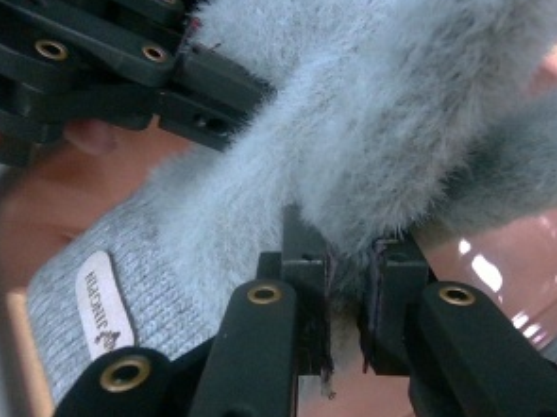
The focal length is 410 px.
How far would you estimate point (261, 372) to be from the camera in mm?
53

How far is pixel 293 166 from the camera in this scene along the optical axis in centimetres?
9.2

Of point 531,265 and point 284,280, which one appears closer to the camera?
point 284,280

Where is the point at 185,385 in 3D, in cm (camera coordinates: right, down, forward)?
(-1.4, 2.7, 6.2)

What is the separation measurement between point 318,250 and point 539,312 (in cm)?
16.2

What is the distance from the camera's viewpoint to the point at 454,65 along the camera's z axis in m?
0.070

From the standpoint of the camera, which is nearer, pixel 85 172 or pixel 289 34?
pixel 289 34

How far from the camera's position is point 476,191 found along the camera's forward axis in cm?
8.7

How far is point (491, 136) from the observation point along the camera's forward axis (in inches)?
3.30

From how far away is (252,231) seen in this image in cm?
9.8

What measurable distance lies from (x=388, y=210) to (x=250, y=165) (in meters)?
0.034

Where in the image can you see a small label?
(102, 317)

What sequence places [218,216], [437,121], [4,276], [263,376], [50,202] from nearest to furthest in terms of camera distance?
[263,376], [437,121], [218,216], [4,276], [50,202]

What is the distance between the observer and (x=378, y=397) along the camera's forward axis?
0.603 feet

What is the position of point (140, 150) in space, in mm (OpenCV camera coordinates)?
(-72, -31, 220)

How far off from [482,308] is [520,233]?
0.164 meters

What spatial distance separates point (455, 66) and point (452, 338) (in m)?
0.045

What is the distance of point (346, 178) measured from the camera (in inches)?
3.24
